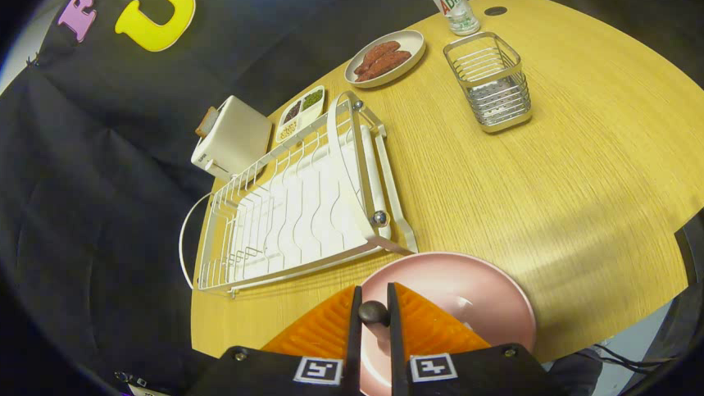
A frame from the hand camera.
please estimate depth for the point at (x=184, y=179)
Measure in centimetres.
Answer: 105 cm or so.
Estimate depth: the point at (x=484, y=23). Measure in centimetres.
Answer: Roughly 38 cm.
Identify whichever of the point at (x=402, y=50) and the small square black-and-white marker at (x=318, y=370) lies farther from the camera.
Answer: The point at (x=402, y=50).
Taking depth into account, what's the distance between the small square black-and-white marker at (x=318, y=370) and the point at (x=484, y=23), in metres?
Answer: About 0.62 m, straight-line.
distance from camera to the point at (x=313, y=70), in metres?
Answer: Roughly 0.69 m from the viewpoint.
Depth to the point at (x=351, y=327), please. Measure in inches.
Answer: 4 in from the camera.
